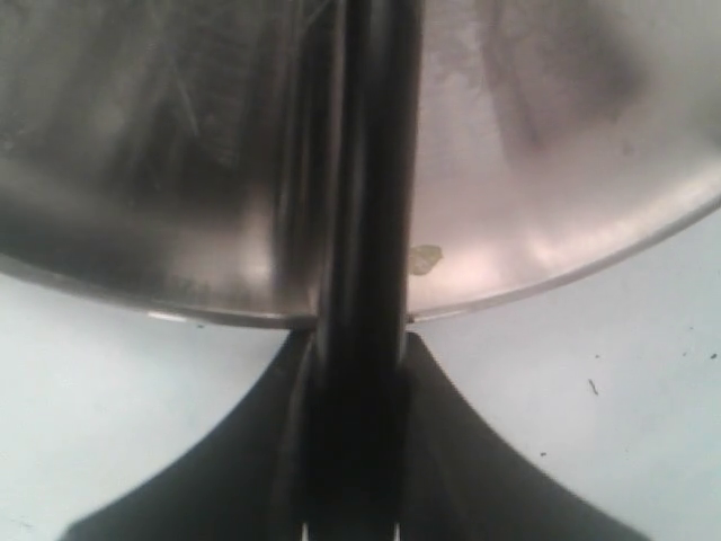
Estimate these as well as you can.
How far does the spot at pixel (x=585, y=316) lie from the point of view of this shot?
5.9 inches
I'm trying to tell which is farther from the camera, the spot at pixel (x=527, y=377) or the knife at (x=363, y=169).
The spot at pixel (x=527, y=377)
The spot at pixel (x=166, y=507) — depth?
2.4 inches
